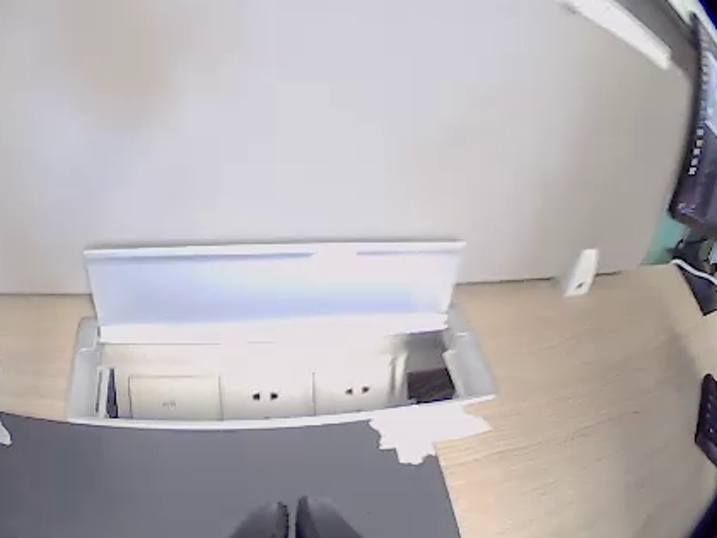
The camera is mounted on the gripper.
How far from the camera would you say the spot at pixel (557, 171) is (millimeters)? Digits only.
368
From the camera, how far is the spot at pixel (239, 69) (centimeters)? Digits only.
25.9
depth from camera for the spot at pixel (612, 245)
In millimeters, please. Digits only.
466
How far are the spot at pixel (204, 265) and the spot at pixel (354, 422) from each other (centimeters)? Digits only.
16.0
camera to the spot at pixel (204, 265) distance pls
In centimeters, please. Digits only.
34.8
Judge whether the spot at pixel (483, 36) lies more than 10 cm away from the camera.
yes
